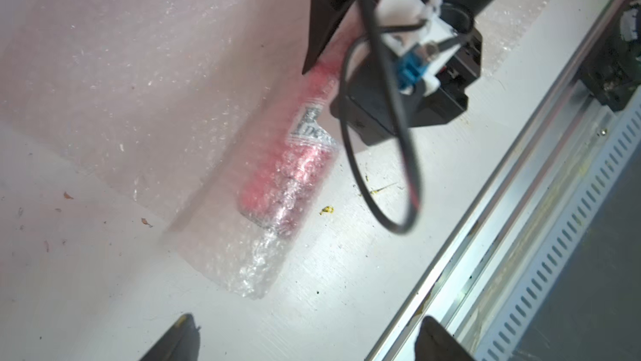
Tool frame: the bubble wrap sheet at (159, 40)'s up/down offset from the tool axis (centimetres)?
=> 6.8 centimeters up
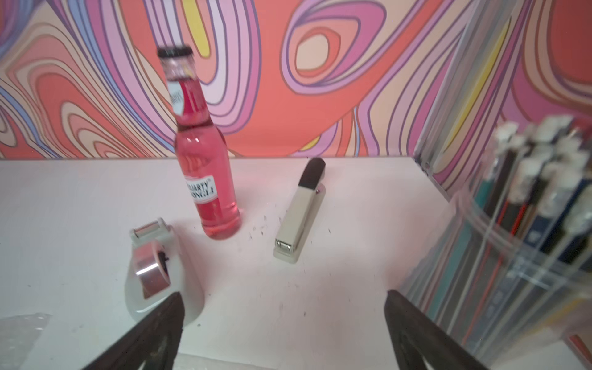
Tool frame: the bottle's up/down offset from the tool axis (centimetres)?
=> 2.9 centimeters up
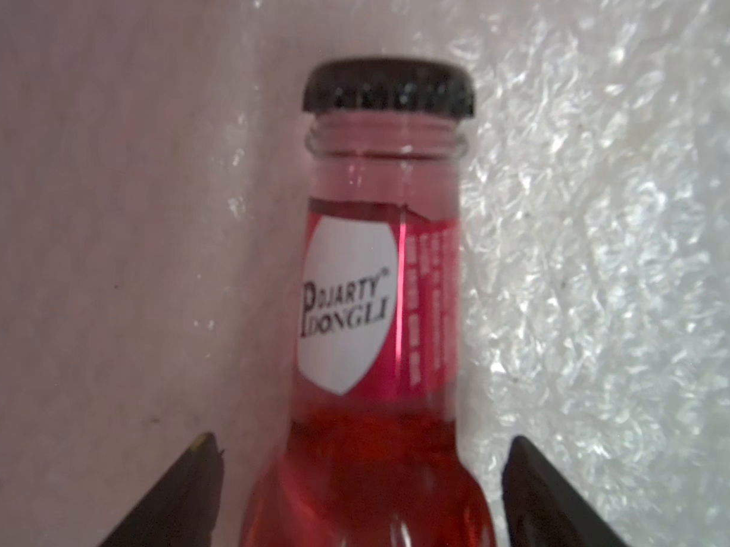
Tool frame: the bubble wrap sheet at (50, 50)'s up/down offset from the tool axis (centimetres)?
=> 8.2 centimeters up
